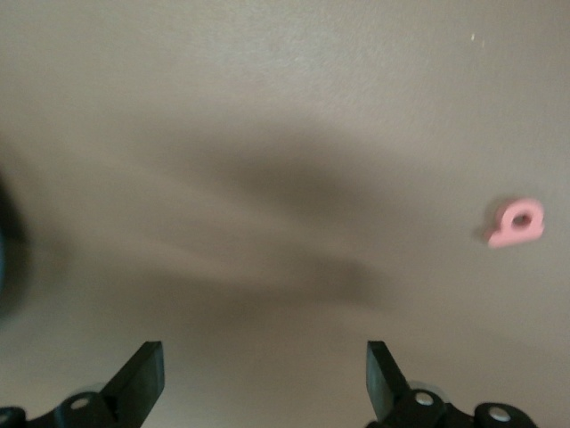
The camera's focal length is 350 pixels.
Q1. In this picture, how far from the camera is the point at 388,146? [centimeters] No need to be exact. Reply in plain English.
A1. From the viewpoint of this photo, the point at 388,146 is 20 cm away.

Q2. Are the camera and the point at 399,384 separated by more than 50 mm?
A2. yes

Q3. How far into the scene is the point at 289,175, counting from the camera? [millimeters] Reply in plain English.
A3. The depth of the point at 289,175 is 209 mm.

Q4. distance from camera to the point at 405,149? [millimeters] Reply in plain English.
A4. The range from the camera to the point at 405,149 is 203 mm.

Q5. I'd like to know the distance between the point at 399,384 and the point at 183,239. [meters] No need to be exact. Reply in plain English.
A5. The distance separating the point at 399,384 and the point at 183,239 is roughly 0.16 m.

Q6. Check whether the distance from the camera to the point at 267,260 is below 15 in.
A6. yes

